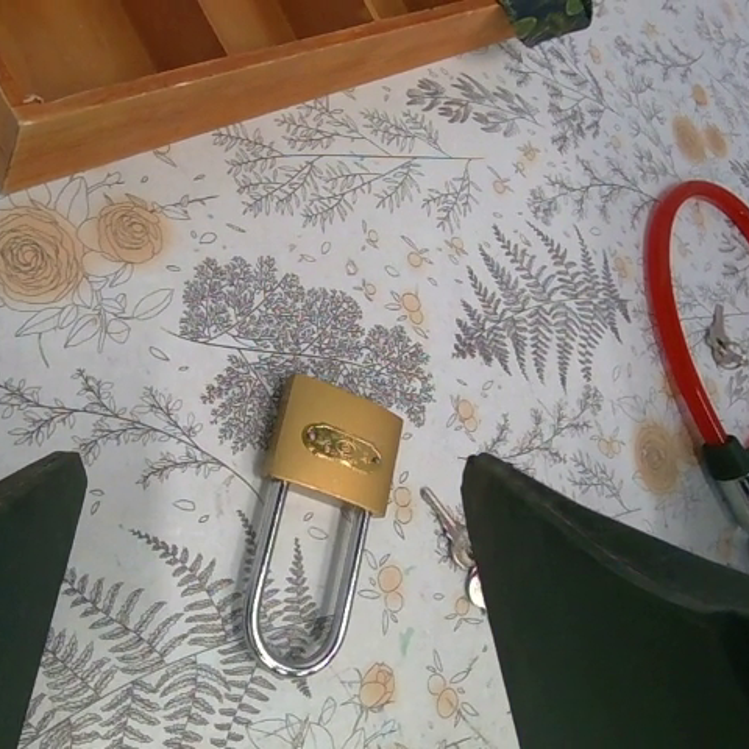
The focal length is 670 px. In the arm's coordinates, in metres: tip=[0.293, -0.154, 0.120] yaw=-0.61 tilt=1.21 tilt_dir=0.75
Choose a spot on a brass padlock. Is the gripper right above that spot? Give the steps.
Brass padlock: at (336, 436)
Spot straight below the gripper: (128, 508)
Error right in the image ≈ 0.079 m
Error up in the image ≈ 0.031 m
Image right, in the arm's axes = (cos(yaw), sin(yaw)) = (cos(-0.61), sin(-0.61)) = (0.820, -0.573)
Image up, in the arm's axes = (-sin(yaw), cos(yaw)) = (0.573, 0.820)
Move = error right × image right + error up × image up = 0.079 × (0.820, -0.573) + 0.031 × (0.573, 0.820) = (0.083, -0.020) m
New position = tip + move = (0.293, -0.154) + (0.083, -0.020) = (0.376, -0.174) m
Length of the move = √(0.083² + (-0.020)²) = 0.085 m
Lined up (within 0.02 m)? 0.085 ≥ 0.02, so no
